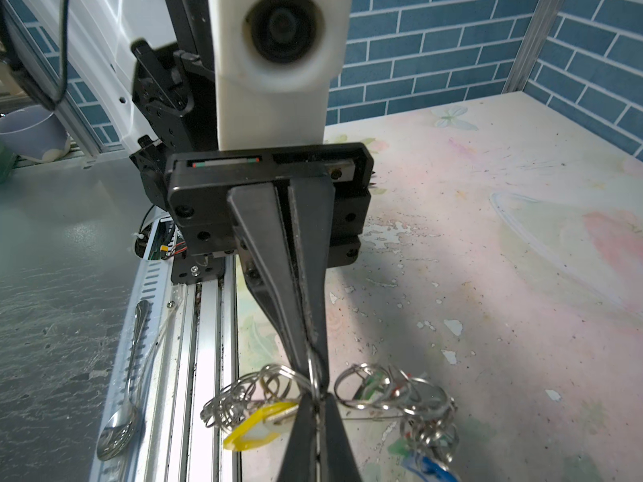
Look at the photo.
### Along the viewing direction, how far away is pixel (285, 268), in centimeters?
9.8cm

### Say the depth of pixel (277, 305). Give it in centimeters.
9.4cm

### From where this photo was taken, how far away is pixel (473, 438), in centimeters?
24.5cm

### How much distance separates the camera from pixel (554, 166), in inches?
19.5in

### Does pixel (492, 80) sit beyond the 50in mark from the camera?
no

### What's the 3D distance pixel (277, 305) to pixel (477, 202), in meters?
0.446m

